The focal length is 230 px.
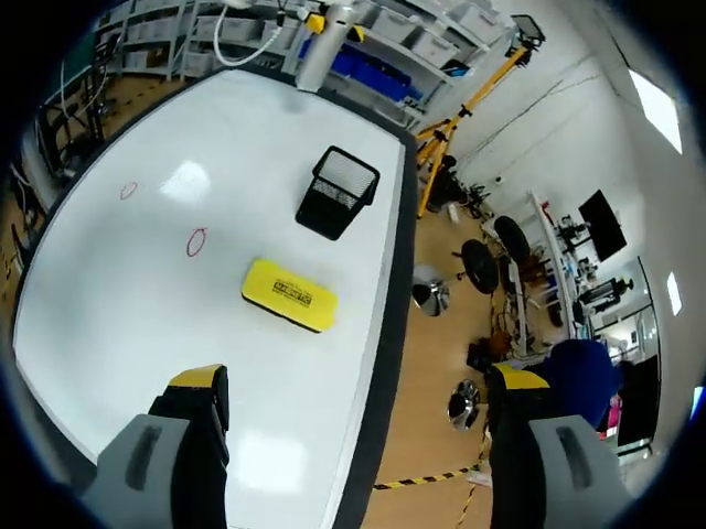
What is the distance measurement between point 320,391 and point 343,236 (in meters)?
0.224

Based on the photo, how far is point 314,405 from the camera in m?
0.238

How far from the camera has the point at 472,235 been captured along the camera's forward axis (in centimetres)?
215.6

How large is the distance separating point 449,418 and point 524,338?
3.493 feet

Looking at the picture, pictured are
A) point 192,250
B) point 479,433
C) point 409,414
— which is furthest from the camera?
point 479,433

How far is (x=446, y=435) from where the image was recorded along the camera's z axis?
1147mm

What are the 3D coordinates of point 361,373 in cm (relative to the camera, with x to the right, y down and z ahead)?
(0.3, 13.4, 28.1)

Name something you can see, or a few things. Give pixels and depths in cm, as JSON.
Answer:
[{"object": "eraser", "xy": [289, 295], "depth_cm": 25.0}]

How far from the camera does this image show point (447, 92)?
1391mm

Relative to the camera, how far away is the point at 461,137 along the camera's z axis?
2016mm

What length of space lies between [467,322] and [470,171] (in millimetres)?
1795

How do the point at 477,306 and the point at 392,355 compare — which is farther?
the point at 477,306

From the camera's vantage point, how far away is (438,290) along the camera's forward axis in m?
1.492

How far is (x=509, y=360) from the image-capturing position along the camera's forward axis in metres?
1.446

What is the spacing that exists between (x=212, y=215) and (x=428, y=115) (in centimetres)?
188.8

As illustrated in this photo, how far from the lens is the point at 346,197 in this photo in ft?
0.854

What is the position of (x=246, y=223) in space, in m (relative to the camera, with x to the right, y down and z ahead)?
(-0.152, -0.063, 0.286)
